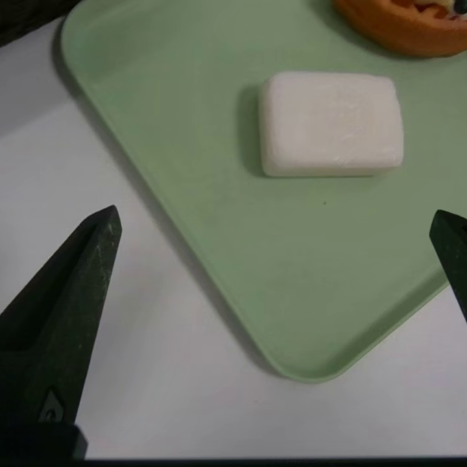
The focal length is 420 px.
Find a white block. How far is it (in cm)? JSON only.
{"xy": [331, 122], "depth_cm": 24.8}
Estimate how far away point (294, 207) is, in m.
0.265
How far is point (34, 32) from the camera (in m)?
0.254
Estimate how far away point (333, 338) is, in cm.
25.8
